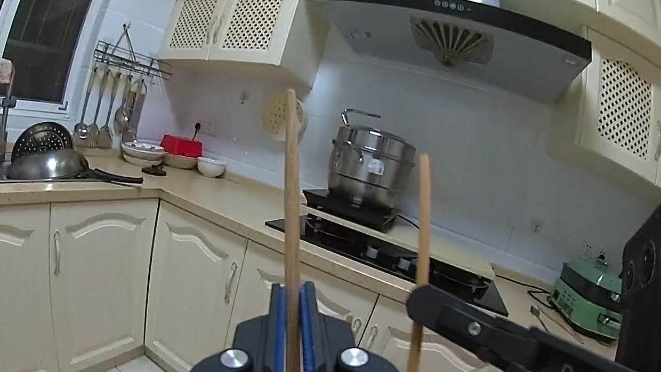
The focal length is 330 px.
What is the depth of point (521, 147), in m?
1.053
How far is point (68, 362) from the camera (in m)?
0.901
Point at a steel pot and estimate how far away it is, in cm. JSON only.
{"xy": [370, 165], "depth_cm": 98.8}
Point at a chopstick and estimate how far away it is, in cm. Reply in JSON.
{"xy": [414, 351], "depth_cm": 14.3}
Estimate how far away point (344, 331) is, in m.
0.096
